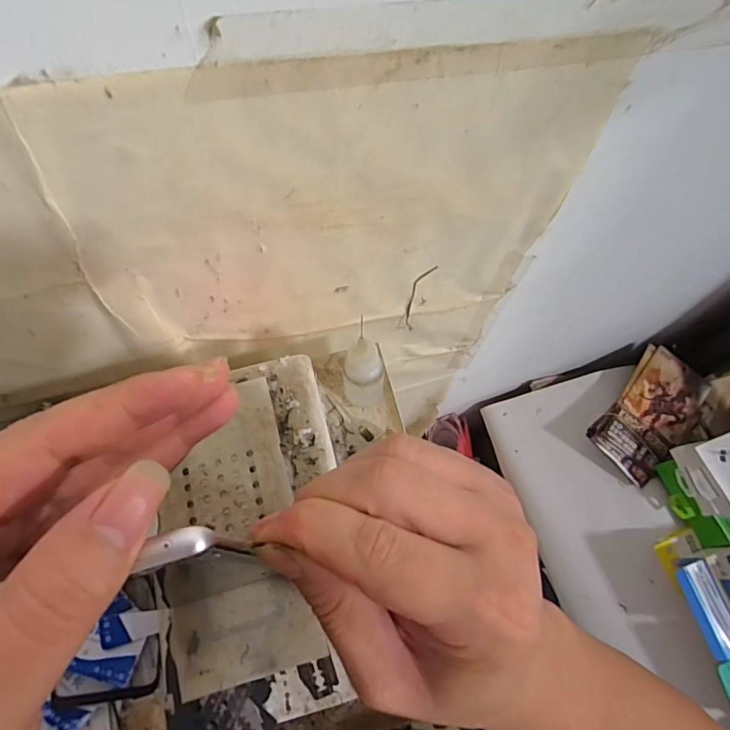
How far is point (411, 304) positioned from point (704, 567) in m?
0.615

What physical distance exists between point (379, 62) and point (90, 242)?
0.778 ft

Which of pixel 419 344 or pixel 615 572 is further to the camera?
pixel 615 572

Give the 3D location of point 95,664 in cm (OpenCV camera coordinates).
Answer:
(-19.4, 21.6, 34.1)

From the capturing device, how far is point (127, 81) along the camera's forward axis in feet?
0.842

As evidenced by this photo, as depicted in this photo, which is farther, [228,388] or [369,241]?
[369,241]

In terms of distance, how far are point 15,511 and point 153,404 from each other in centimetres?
4.5

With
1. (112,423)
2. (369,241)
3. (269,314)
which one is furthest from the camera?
(269,314)

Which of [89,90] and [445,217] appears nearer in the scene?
[89,90]

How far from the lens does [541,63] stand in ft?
1.014

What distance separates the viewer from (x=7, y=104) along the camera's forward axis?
0.248m

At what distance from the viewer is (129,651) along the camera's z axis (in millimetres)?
346

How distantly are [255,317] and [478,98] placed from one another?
11.02 inches

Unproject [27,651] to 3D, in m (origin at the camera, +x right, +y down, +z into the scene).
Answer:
(-0.072, 0.061, 0.101)

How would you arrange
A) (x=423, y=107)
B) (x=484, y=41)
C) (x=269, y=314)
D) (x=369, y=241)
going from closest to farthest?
(x=484, y=41), (x=423, y=107), (x=369, y=241), (x=269, y=314)

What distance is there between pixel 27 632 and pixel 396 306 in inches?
18.00

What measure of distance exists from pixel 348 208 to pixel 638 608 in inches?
32.47

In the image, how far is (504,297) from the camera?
0.583 m

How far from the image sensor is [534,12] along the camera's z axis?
279 mm

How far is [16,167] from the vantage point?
0.280 meters

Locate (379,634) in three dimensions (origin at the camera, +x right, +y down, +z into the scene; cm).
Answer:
(0.5, 9.1, 16.1)

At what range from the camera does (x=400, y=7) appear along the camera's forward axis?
259 millimetres

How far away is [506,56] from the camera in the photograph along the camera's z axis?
0.979ft
